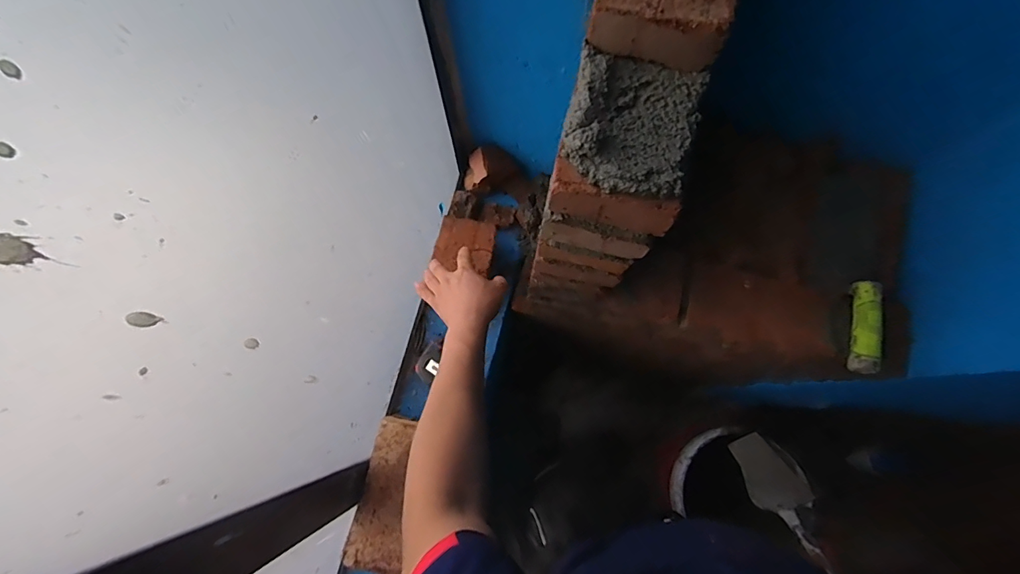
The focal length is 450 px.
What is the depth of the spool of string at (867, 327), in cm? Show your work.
Edges: (868, 280), (863, 374)
Actual size ≈ 12.4 cm
Size in the image = √((868 - 863)² + (374 - 280)²) = 94 px
Depth = focal length × actual size / size in the image = 450 × 12.4 / 94 = 59.4 cm
